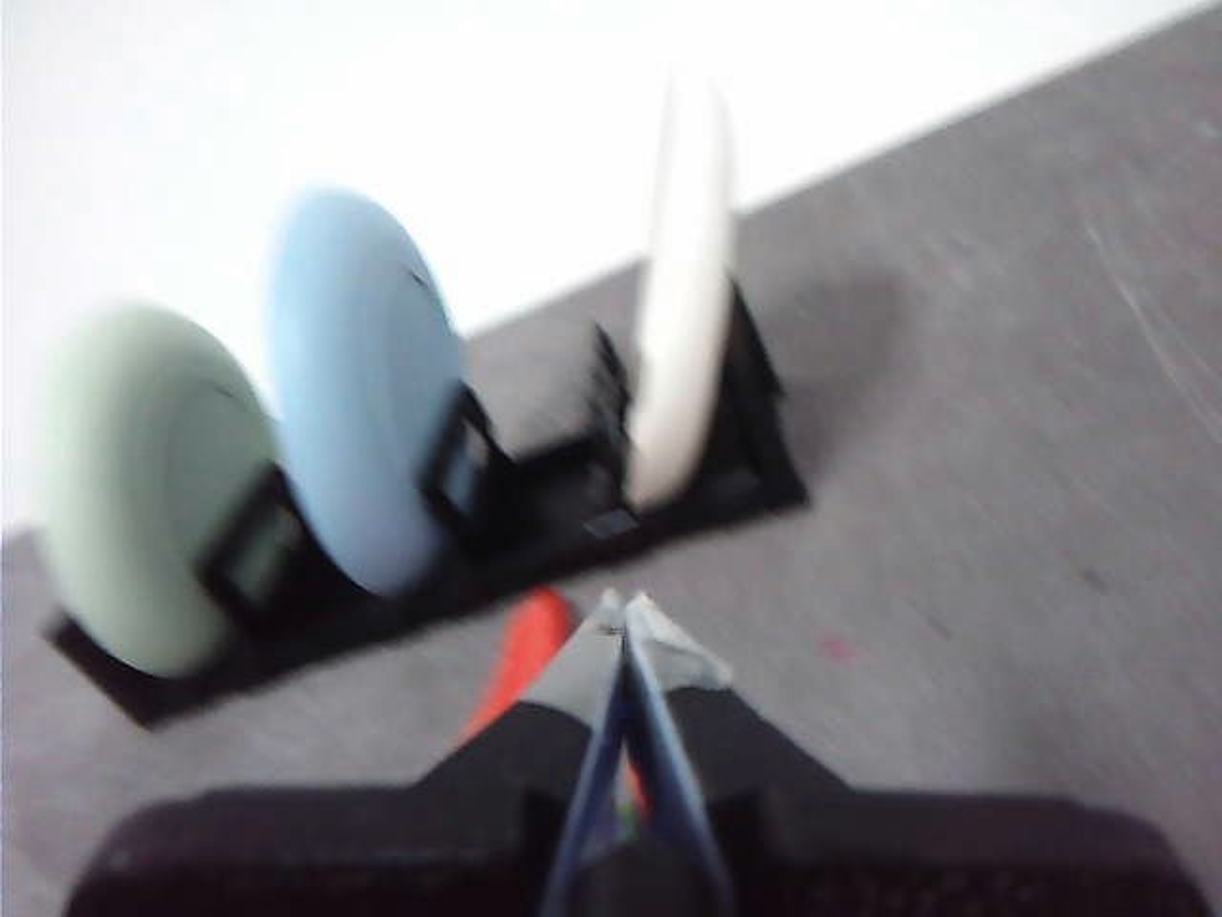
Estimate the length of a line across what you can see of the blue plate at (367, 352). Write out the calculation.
True size ~ 17.8 cm
Edge pixels: (365, 199), (365, 587)
Size in the image = 587 - 199 = 388 px
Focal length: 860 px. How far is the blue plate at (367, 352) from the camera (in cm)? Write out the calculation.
Depth = focal length * true size / size in the image = 860 * 17.8 / 388 = 39.5 cm
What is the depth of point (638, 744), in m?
0.112
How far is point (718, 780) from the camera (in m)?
0.081
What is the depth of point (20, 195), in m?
0.713
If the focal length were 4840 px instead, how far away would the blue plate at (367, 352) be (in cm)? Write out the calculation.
Depth = focal length * true size / size in the image = 4840 * 17.8 / 388 = 222.0 cm
